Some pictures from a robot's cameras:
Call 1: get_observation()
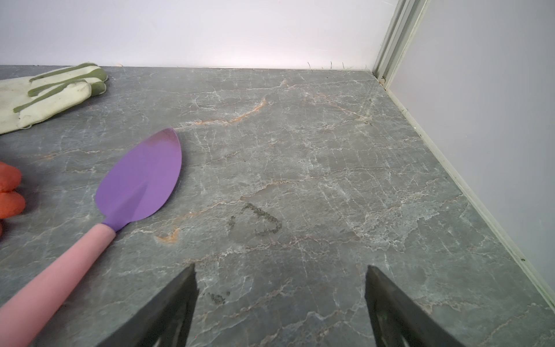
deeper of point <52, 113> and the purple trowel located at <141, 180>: point <52, 113>
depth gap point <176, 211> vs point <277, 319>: 4.5 centimetres
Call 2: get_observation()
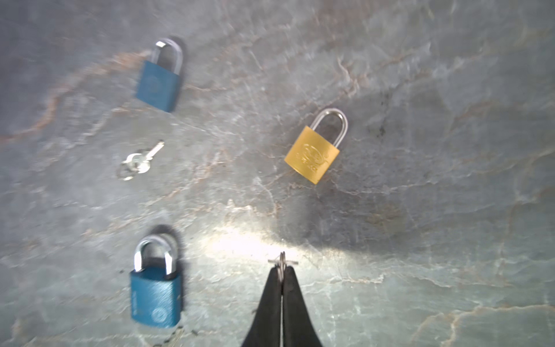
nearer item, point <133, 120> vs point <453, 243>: point <453, 243>
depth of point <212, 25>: 12.8 centimetres
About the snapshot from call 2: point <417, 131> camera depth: 11.6 centimetres
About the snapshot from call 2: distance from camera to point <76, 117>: 15.1 centimetres
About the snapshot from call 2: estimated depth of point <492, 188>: 11.3 centimetres
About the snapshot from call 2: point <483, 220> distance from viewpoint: 11.5 centimetres
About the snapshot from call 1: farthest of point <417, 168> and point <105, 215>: point <417, 168>
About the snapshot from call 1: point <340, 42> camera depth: 39.4 centimetres
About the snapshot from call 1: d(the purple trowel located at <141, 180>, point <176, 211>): 5.0 centimetres
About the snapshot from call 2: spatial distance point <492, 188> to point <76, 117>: 28.8 centimetres
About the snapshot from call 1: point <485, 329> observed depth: 14.3 centimetres
